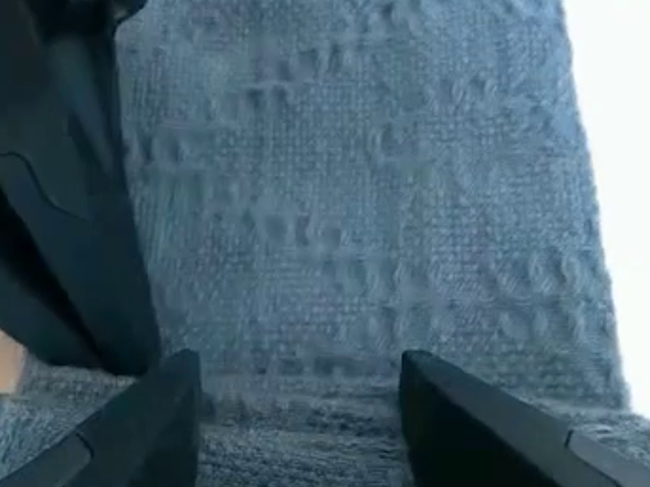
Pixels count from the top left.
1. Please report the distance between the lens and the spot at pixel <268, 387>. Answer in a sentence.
Measured from the camera, the spot at pixel <268, 387> is 10.9 centimetres away.
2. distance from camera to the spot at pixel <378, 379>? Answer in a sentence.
In this image, the depth of the spot at pixel <378, 379> is roughly 11.0 centimetres.
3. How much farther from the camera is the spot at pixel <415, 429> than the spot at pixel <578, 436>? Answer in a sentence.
The spot at pixel <415, 429> is farther from the camera than the spot at pixel <578, 436> by 2.2 centimetres.
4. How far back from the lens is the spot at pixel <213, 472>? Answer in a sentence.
From where the picture was taken, the spot at pixel <213, 472> is about 10.0 centimetres away.
